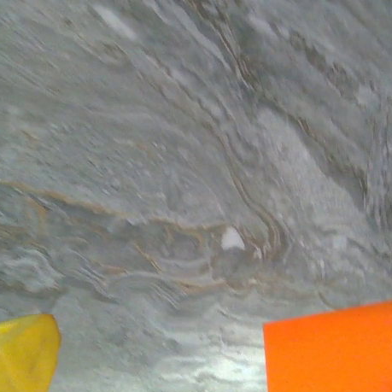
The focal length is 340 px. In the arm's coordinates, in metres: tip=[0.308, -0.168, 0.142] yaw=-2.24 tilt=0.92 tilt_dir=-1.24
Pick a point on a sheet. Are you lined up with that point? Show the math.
Sheet: at (336, 359)
Where the gripper would land if lowered vertically: (98, 316)
Offset right in the picture ≈ 0.212 m
Offset up in the picture ≈ -0.041 m
Picture right, in the arm's axes = (cos(yaw), sin(yaw)) = (cos(-2.24), sin(-2.24)) = (-0.620, -0.784)
Picture up, in the arm's axes = (-sin(yaw), cos(yaw)) = (0.784, -0.620)
Move = offset right × picture right + offset up × picture up = 0.212 × (-0.620, -0.784) + (-0.041) × (0.784, -0.620) = (-0.164, -0.141) m
Target = tip + move = (0.308, -0.168) + (-0.164, -0.141) = (0.144, -0.309) m
Distance to move = √((-0.164)² + (-0.141)²) = 0.216 m
Lined up (within 0.02 m)? 0.216 ≥ 0.02, so no
